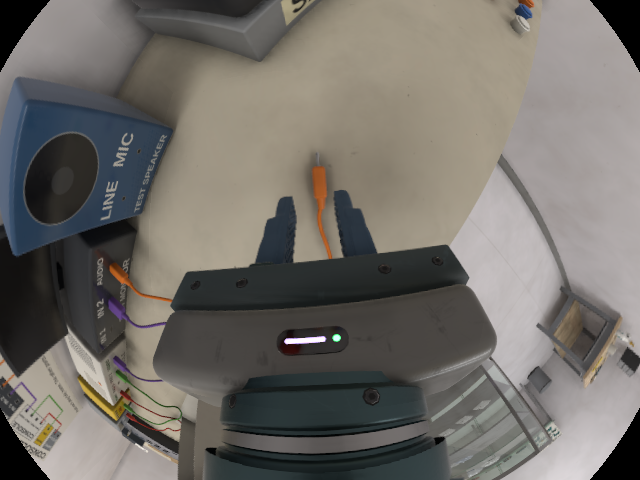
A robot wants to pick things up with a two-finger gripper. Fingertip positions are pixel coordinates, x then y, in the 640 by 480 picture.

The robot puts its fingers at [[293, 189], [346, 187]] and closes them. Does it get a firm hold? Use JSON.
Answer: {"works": true}

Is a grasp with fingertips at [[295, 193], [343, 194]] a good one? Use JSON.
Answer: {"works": true}

